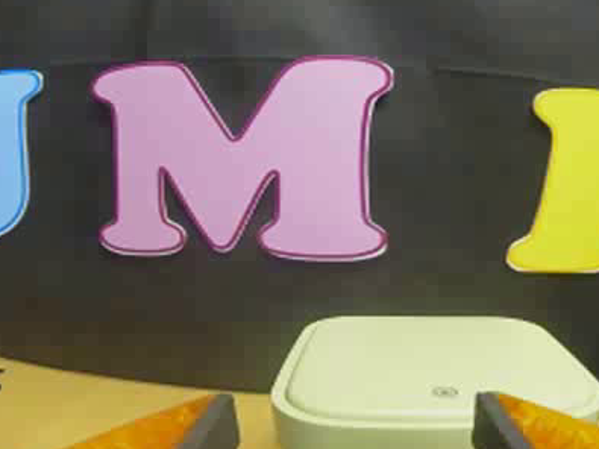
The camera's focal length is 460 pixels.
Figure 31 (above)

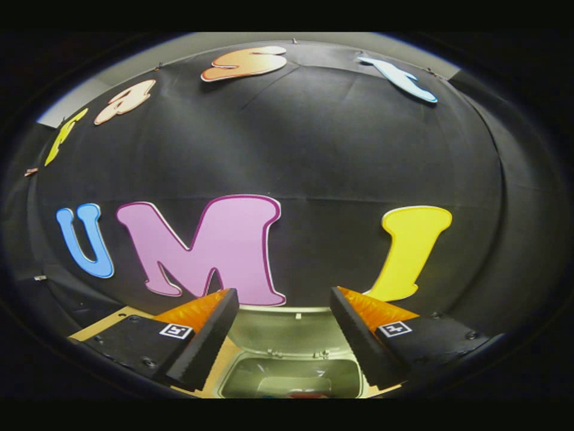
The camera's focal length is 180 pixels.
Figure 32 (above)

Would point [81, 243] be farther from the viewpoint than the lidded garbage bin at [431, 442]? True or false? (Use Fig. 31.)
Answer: true
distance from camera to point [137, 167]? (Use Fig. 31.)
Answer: Point [137, 167] sits about 0.555 m away.
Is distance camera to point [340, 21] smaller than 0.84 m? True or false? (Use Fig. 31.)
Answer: true
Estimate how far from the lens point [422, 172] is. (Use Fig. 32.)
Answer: Depth: 0.255 m.
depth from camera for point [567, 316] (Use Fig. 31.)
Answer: 0.562 m or so.
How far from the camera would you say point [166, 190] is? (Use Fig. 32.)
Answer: It's 0.269 m away.
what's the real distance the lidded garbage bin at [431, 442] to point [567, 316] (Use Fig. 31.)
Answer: Close to 0.448 m.
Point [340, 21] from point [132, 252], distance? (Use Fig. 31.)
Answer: That's roughly 0.425 m.
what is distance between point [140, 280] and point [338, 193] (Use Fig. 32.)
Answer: That's roughly 0.542 m.
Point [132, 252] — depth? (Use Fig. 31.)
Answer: Roughly 0.600 m from the viewpoint.
